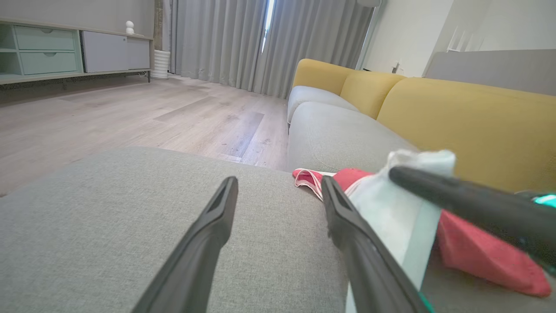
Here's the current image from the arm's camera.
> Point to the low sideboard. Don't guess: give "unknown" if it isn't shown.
(65, 52)
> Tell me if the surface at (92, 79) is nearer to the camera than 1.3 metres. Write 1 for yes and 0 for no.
0
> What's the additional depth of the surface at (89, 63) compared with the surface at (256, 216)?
1.373 metres.
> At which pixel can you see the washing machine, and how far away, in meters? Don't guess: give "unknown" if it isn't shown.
unknown
